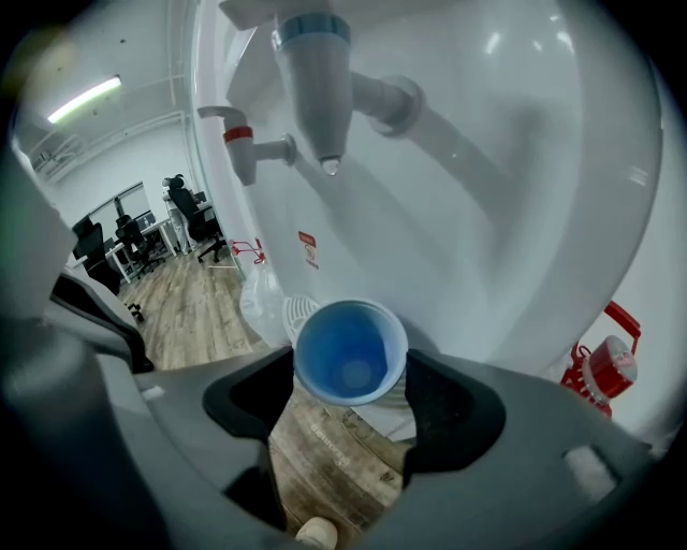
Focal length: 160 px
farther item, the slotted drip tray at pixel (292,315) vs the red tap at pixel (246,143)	The slotted drip tray
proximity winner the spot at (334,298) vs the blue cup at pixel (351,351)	The blue cup at pixel (351,351)
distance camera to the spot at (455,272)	3 in
